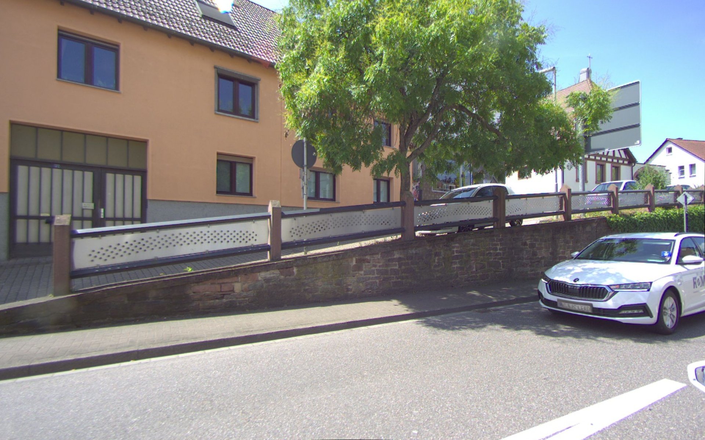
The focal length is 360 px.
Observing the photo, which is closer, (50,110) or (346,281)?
(346,281)

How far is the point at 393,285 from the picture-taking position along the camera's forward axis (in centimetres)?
779

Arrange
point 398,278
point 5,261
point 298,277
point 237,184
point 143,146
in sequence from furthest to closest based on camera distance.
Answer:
point 237,184 > point 143,146 > point 5,261 > point 398,278 > point 298,277

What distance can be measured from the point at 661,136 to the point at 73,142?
5291cm

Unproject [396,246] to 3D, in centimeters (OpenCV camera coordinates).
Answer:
(91, 50, 790)

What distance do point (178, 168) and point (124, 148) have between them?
1.43 metres

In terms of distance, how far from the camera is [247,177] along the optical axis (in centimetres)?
1251

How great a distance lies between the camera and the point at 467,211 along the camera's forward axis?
10.5 metres

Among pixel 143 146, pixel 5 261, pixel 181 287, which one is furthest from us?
pixel 143 146

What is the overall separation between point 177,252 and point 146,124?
6027mm

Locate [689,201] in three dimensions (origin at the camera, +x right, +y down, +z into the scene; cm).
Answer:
(1674, -102, 1811)

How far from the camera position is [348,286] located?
728 cm

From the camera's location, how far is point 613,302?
560 cm

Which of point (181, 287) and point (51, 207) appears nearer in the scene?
point (181, 287)

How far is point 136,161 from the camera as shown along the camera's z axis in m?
10.4

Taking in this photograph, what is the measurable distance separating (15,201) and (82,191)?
1.33 m

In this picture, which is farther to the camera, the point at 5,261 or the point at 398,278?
the point at 5,261

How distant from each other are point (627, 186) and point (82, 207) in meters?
21.3

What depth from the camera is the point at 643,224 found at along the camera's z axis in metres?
13.4

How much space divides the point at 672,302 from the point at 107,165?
12800mm

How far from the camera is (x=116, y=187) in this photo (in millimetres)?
10114

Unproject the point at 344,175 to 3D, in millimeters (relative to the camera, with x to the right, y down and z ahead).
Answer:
(-433, -1890, 15104)

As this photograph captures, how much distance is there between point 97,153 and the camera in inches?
388
